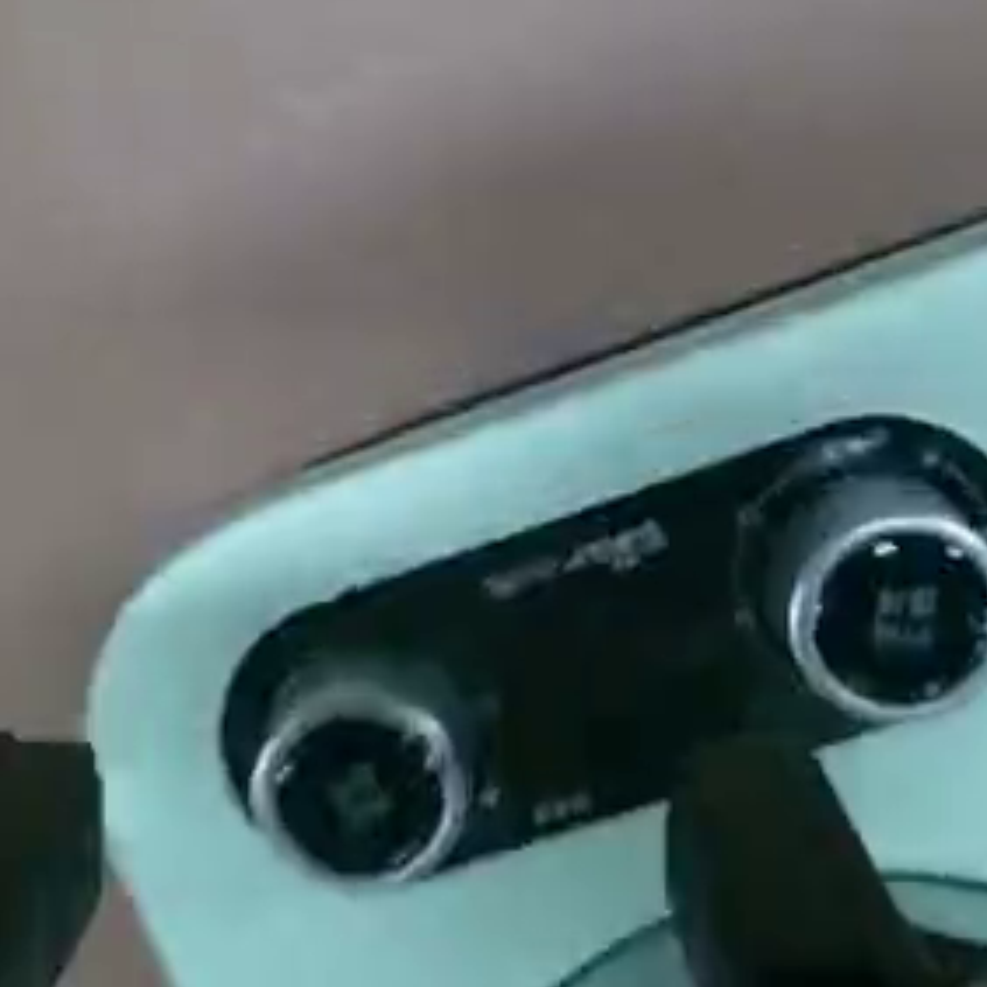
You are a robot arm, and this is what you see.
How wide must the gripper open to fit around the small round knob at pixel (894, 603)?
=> 3.1 centimetres
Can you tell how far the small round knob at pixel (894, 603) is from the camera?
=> 19.1 centimetres
